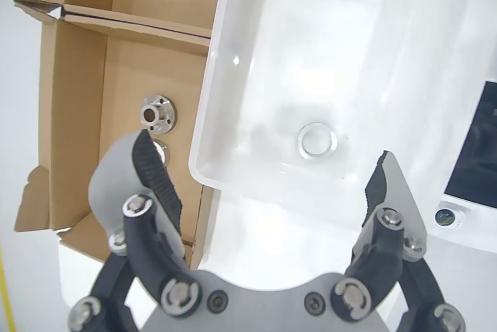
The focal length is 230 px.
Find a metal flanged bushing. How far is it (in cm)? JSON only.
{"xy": [157, 115], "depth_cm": 30.4}
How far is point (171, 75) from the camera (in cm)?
31.4
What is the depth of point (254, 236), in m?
0.33
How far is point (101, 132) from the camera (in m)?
0.35
